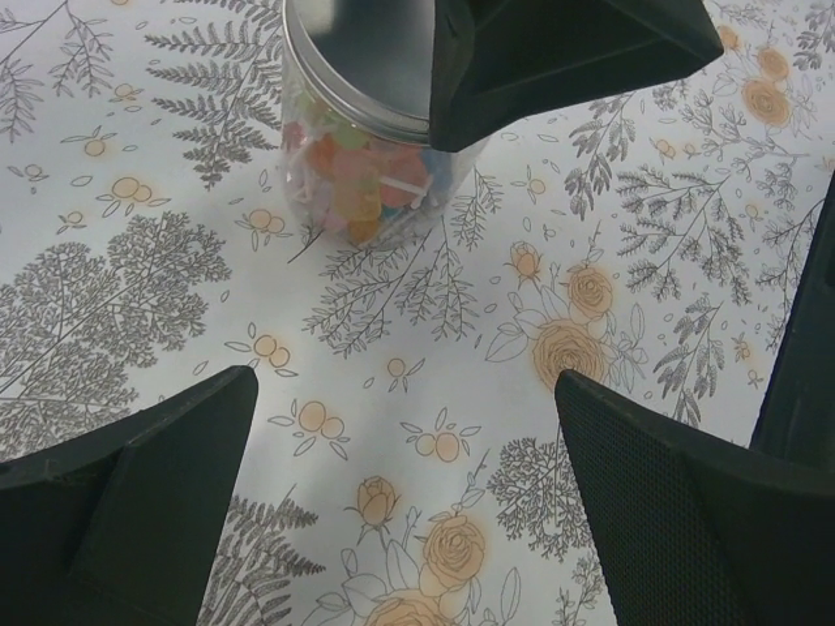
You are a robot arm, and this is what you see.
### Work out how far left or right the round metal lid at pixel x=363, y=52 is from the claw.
Approximately 0.5 in to the left.

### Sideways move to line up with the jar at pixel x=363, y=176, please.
Something like 0.6 in to the left.

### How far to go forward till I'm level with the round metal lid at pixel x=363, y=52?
Close to 3.1 in.

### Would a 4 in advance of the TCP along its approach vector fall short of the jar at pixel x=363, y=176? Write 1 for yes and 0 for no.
0

